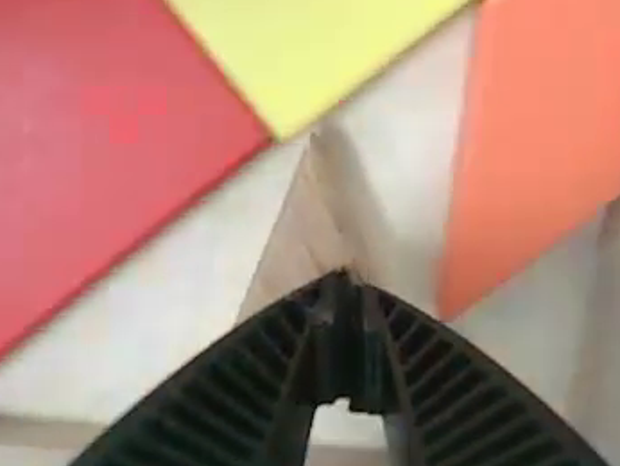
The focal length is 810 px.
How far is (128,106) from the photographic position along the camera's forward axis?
0.119 m

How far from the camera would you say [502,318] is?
0.126 meters

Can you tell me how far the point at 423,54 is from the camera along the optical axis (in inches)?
4.60

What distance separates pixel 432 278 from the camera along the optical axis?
0.419ft

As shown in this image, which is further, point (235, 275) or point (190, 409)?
point (235, 275)

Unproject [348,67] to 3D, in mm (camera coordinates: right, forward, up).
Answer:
(5, 114, 23)

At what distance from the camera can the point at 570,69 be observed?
0.112m

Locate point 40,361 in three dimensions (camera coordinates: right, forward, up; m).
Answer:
(-0.042, 0.137, -0.020)

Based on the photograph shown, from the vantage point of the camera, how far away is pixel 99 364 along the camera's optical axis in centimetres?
13.6

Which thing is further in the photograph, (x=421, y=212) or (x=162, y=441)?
(x=421, y=212)

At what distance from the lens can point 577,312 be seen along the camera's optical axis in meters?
0.125

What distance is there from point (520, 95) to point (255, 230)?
0.045 m

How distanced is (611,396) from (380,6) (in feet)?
0.228

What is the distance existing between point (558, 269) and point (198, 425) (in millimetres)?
59

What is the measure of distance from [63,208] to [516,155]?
0.067 m

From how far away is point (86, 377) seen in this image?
0.137 meters

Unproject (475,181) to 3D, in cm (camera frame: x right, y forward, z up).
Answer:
(2.5, 11.9, 0.7)

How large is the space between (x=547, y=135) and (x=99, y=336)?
76 mm

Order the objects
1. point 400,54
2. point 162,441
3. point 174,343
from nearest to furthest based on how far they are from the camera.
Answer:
point 162,441 → point 400,54 → point 174,343

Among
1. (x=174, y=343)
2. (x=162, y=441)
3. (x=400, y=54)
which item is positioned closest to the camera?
(x=162, y=441)

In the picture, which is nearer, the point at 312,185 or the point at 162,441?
the point at 162,441

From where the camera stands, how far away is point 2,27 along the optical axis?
0.118 metres

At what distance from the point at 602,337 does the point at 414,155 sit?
0.040 metres
